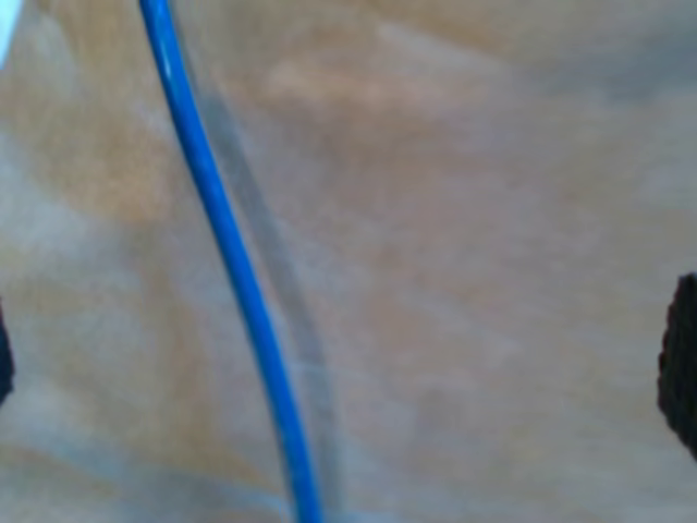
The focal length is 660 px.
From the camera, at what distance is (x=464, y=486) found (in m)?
0.256

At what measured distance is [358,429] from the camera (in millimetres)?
254

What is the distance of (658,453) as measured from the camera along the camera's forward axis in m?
0.248

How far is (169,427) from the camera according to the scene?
0.836ft

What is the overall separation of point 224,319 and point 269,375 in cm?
2.6

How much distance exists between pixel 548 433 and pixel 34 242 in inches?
7.94

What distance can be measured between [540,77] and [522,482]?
14.9cm

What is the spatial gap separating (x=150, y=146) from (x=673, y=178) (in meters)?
0.177

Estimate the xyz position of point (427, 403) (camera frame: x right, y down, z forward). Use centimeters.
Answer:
(2.7, 5.4, 25.0)

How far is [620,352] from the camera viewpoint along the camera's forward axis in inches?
9.44

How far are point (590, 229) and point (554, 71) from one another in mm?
55

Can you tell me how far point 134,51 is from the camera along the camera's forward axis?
222mm

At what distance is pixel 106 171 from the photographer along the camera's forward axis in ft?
0.766

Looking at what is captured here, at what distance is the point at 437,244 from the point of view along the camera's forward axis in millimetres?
234

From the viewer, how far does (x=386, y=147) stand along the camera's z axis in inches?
8.90

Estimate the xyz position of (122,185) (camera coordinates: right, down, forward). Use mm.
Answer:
(-82, -26, 234)

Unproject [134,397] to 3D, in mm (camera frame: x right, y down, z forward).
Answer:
(-84, 52, 253)
